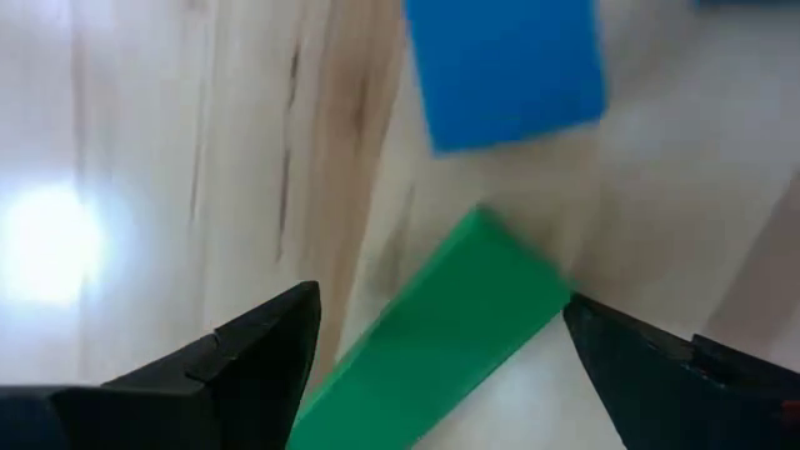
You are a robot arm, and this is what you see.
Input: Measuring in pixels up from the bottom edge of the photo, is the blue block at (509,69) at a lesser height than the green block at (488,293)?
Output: no
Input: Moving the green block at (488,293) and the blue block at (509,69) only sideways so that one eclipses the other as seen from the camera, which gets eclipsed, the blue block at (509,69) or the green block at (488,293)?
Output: the green block
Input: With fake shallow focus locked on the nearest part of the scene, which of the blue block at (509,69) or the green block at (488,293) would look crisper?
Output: the blue block
